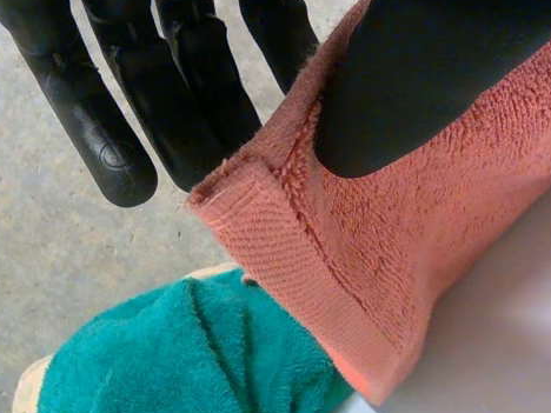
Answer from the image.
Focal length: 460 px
(1) How far apart are the surface at (x=325, y=372) and the surface at (x=35, y=327) in real space, point to point?
Solution: approximately 0.484 meters
(2) Report the depth value at the surface at (x=194, y=297).
Solution: approximately 0.314 meters
(3) What's the as-the-crow-flies distance from the surface at (x=86, y=201) to the surface at (x=105, y=298)?
Solution: approximately 0.136 meters
(4) I'm trying to tell which is farther from the camera, the surface at (x=201, y=334) or the surface at (x=86, y=201).
Solution: the surface at (x=86, y=201)
(5) Let me know the depth of the surface at (x=78, y=281).
Solution: approximately 0.616 meters
(6) Is the camera more than 1 meter away from the surface at (x=105, y=298)? (yes/no)
Solution: no
